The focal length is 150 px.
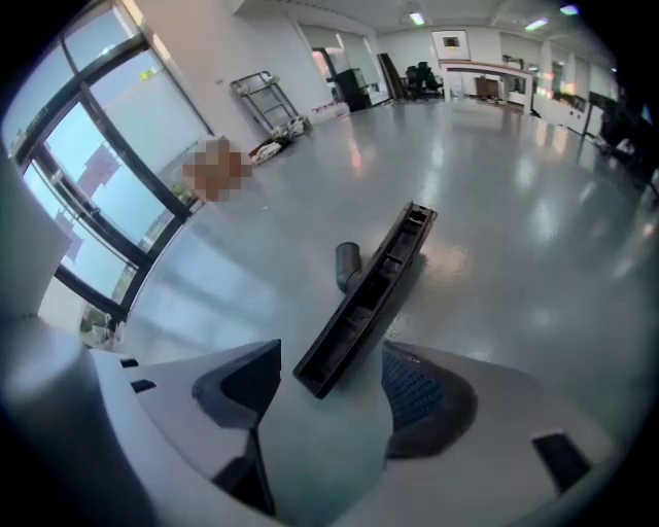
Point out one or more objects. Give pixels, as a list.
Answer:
- nozzle (376,299)

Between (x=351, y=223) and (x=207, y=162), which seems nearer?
(x=351, y=223)

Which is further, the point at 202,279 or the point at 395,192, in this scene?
the point at 202,279

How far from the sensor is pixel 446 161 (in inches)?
12.35

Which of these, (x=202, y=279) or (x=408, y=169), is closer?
(x=408, y=169)

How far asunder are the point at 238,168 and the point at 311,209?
174.9 centimetres

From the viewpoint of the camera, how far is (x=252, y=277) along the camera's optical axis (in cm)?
33.6

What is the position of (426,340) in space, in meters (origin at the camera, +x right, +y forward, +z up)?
(0.114, 0.153, -0.085)

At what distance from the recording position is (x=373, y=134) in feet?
2.057

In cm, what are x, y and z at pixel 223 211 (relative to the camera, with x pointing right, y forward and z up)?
(-62.0, 80.3, 33.1)

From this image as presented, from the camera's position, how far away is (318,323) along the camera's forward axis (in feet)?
0.715

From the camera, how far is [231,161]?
1376 millimetres

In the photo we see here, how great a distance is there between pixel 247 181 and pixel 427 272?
1.296 m

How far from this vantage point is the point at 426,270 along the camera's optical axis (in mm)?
198

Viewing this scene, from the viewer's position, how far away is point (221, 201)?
1.050 metres

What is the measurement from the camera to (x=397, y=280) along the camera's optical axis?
0.170m

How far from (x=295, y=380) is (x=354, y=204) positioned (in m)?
0.352

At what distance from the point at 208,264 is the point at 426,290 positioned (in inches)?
25.17
